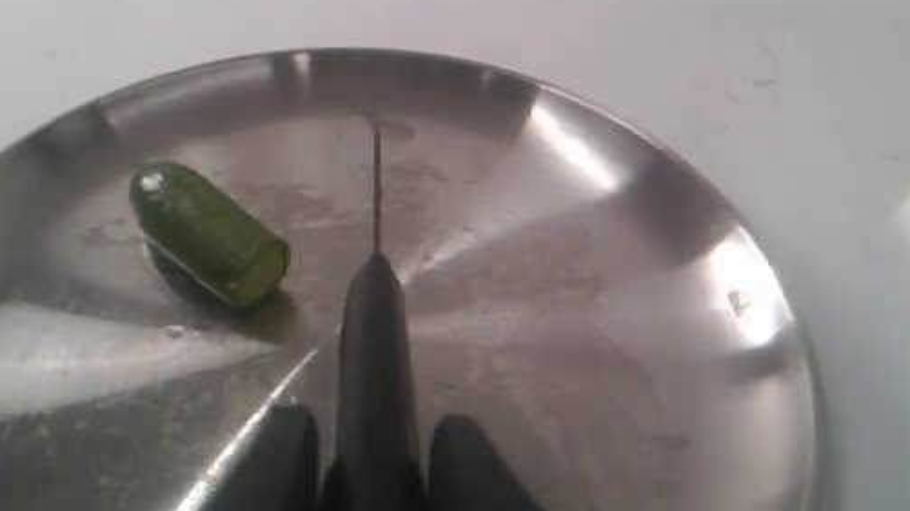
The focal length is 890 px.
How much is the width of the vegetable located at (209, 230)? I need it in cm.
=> 2.5
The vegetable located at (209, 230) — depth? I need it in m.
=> 0.255
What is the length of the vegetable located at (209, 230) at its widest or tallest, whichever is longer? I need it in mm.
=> 56
